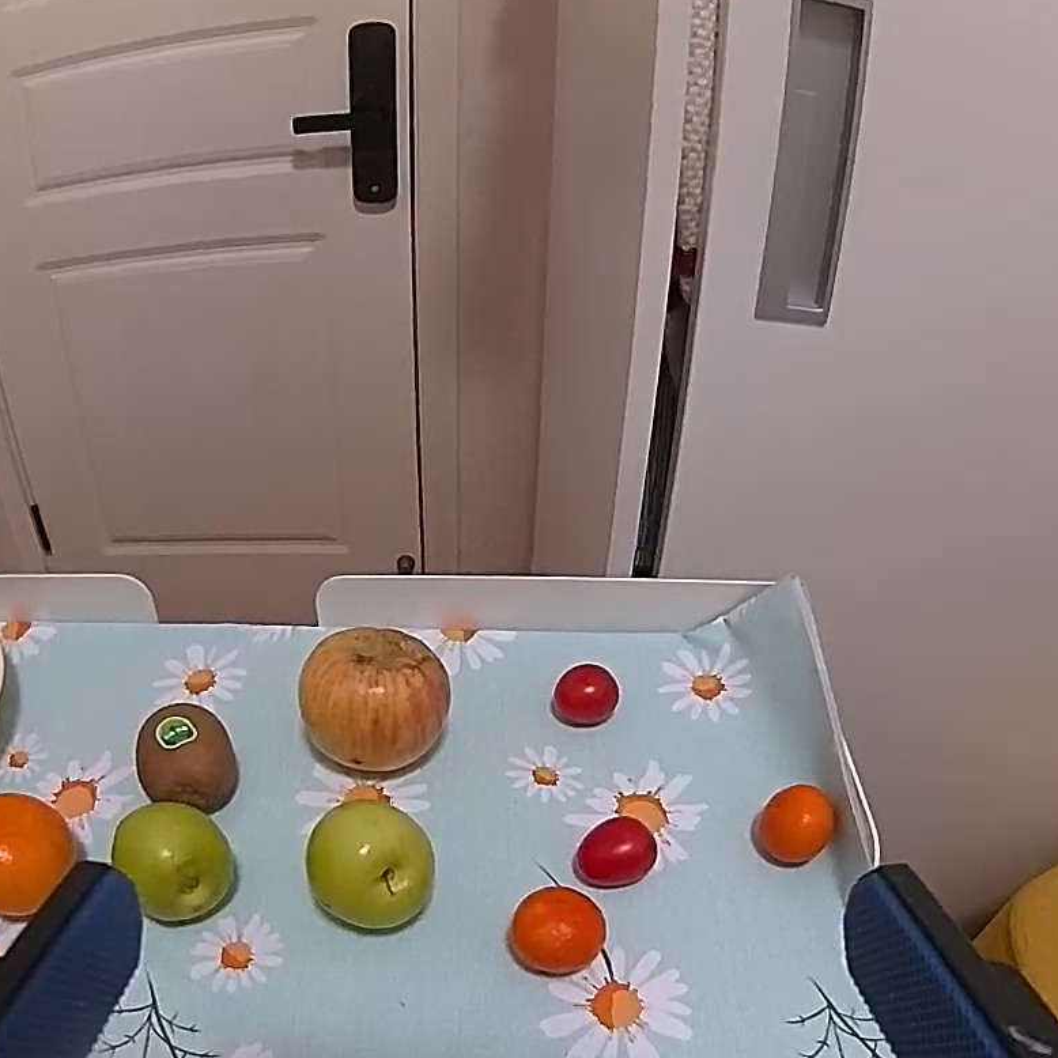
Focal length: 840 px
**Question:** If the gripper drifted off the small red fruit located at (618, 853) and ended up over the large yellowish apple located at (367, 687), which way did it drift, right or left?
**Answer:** left

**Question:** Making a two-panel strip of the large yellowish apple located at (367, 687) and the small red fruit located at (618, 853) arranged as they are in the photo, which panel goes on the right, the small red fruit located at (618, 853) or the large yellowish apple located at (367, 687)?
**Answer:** the small red fruit

